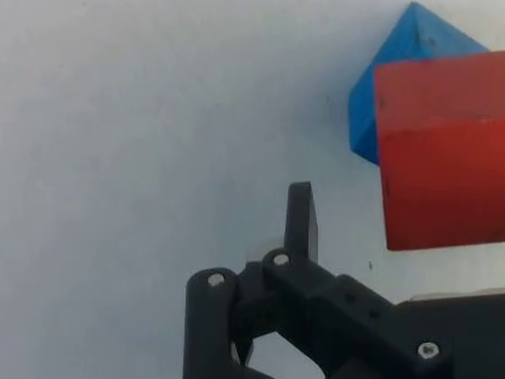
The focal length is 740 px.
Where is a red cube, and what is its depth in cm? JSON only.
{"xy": [454, 150], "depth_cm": 22.4}
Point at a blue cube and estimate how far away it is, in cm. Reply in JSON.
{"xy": [391, 47], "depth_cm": 29.5}
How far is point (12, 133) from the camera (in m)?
0.337
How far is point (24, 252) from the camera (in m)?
0.382
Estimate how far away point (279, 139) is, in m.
0.339
